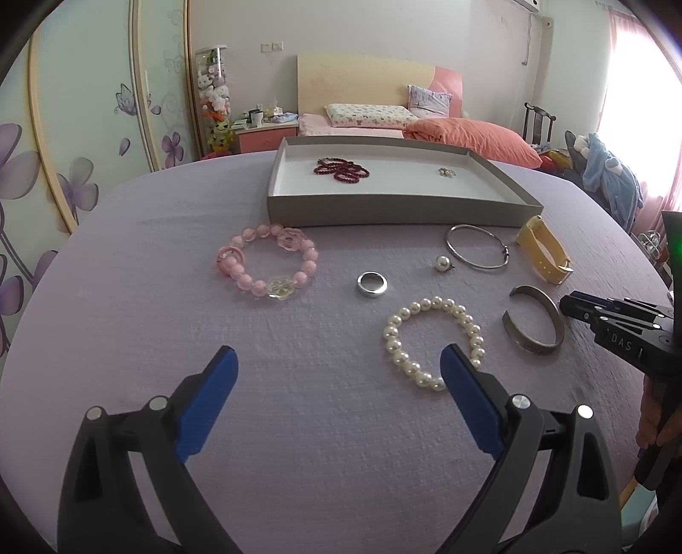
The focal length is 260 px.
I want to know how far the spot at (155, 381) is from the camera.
12.9 cm from the camera.
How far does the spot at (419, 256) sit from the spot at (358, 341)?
My estimate is 10.1 cm.
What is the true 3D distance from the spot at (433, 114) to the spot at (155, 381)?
About 237.8 cm.
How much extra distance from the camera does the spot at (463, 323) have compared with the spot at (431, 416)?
I'd say 4.1 cm.
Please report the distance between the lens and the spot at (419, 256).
It's about 22.0 cm away.
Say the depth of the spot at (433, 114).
Around 178.5 cm.
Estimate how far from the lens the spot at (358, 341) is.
About 16.1 cm.
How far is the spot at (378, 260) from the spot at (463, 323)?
About 8.6 cm apart.
